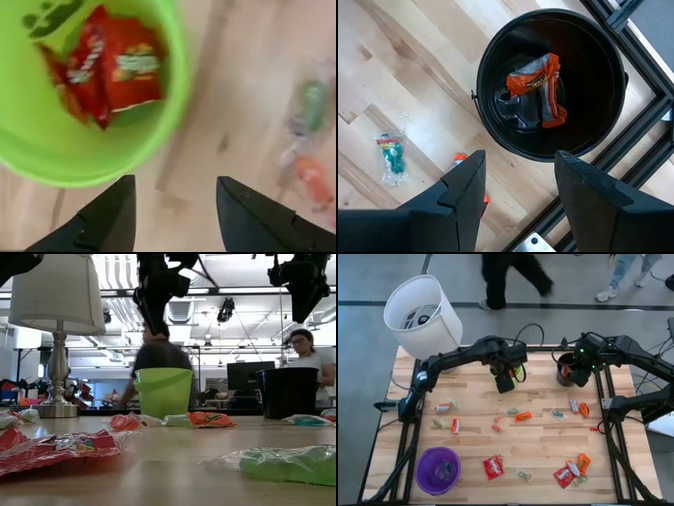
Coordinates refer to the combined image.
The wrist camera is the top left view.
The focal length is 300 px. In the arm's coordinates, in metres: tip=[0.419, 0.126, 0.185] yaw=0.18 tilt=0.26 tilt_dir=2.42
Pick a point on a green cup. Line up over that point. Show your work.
Green cup: pixel (16, 142)
Going straight down, the gripper lands at: (192, 128)
Gap right in the image ≈ -0.121 m
Gap up in the image ≈ 0.000 m
Image right, in the arm's axes = (cos(yaw), sin(yaw)) = (cos(0.18), sin(0.18)) = (0.984, 0.179)
Image up, in the arm's axes = (-sin(yaw), cos(yaw)) = (-0.179, 0.984)
Move = gap right · image right + gap up · image up = -0.121 · (0.984, 0.179) + 0.000 · (-0.179, 0.984) = (-0.119, -0.022) m
Goal = tip + move = (0.419, 0.126) + (-0.119, -0.022) = (0.300, 0.104) m
Length of the move = √((-0.119)² + (-0.022)²) = 0.121 m
Lined up before moving (within 0.02 m)? 0.121 ≥ 0.02, so no
